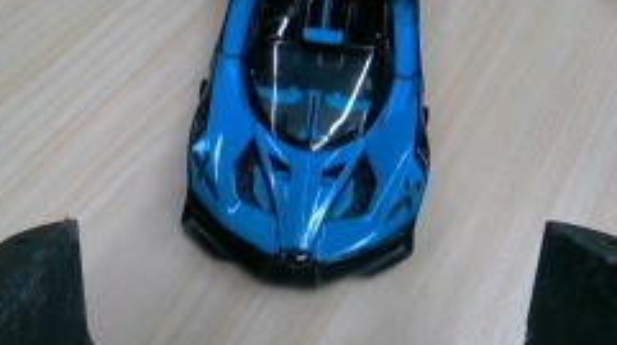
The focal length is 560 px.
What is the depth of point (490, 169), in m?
0.181
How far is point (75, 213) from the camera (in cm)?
16.9
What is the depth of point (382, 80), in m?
0.165
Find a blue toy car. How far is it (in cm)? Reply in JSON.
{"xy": [308, 136], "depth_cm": 15.7}
